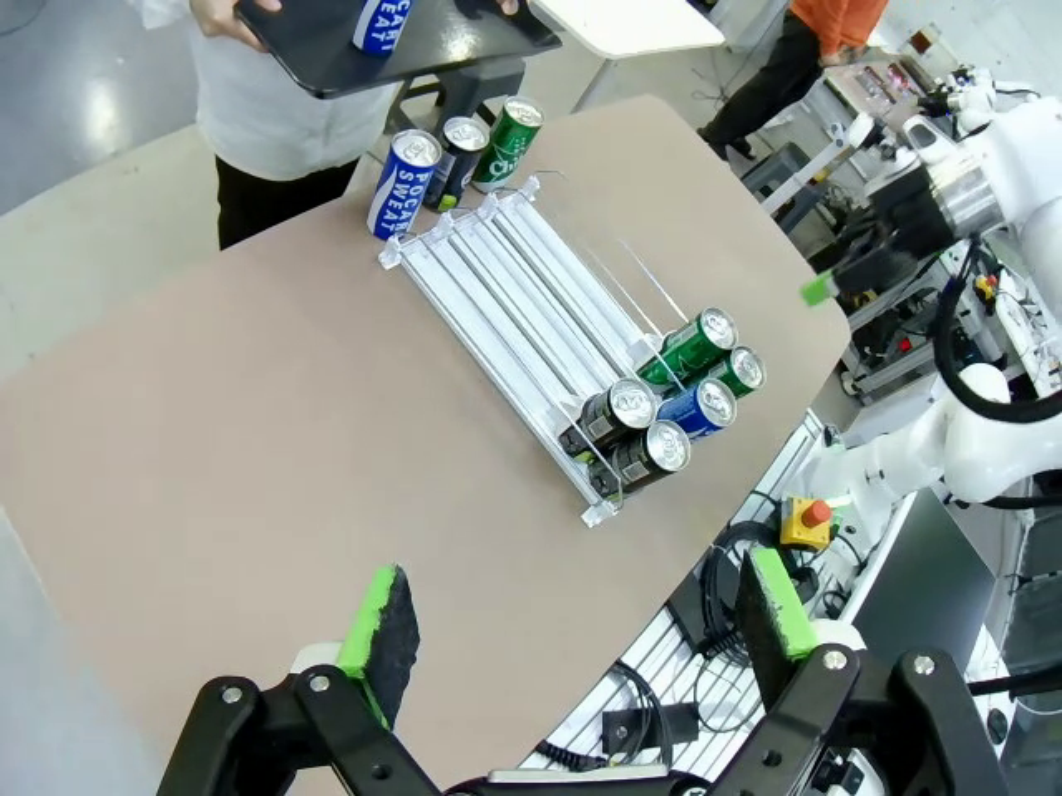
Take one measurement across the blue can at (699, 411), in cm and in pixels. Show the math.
Actual size ≈ 5.2 cm
Opposite edges: (686, 389), (712, 433)
Size in the image = √((712 − 686)² + (433 − 389)²) = 51 px
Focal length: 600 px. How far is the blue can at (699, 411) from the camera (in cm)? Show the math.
Depth = focal length × actual size / size in the image = 600 × 5.2 / 51 = 61.2 cm
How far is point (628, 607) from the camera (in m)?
0.620
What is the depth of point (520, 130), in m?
0.644
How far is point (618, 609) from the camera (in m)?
0.615
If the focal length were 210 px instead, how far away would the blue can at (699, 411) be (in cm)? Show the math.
Depth = focal length × actual size / size in the image = 210 × 5.2 / 51 = 21.4 cm
